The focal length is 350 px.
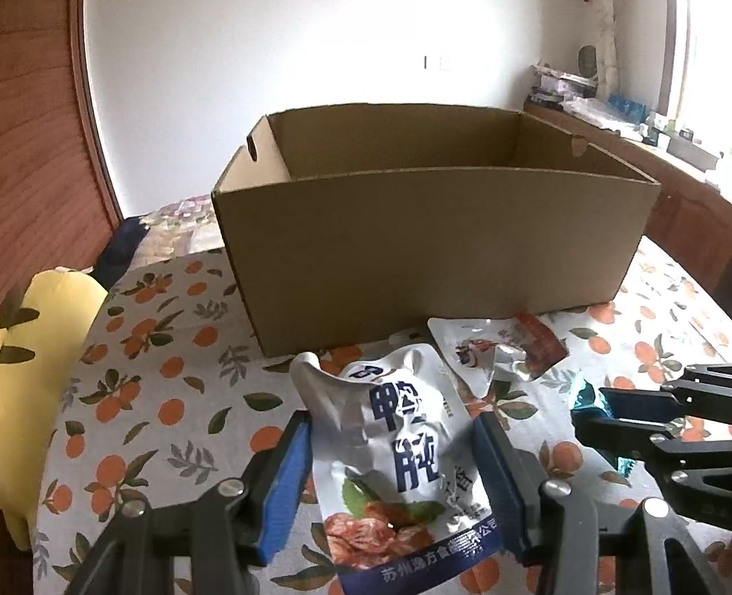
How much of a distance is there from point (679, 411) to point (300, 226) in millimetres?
227

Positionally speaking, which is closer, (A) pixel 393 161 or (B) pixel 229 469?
(B) pixel 229 469

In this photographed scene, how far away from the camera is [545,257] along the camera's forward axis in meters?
0.216

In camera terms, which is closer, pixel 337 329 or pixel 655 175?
pixel 337 329

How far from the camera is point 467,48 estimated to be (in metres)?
1.580

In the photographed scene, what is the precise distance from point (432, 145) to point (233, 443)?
1.185ft

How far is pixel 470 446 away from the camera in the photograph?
10.5cm

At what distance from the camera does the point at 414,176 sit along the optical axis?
0.164 metres

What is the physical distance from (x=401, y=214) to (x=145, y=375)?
0.216 metres

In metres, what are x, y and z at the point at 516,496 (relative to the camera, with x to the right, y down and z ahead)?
(0.035, 0.047, 0.068)

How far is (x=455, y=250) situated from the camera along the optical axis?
20.0 centimetres

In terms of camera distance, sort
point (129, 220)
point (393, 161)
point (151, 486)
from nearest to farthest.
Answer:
1. point (151, 486)
2. point (393, 161)
3. point (129, 220)

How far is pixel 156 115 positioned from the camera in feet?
4.849

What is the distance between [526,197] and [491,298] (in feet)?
0.259

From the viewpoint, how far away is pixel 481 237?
196mm

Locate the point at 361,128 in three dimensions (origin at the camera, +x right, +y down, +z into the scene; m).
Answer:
(-0.008, -0.187, 0.356)

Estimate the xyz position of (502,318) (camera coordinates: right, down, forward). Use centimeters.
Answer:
(10.2, 1.5, 24.9)

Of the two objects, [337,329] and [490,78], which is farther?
[490,78]

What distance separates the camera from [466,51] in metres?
1.590

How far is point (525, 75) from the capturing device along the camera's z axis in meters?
1.697

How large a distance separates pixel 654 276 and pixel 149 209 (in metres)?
2.283

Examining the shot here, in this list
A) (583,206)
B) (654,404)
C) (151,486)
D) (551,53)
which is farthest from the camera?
(551,53)

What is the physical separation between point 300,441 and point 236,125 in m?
1.968
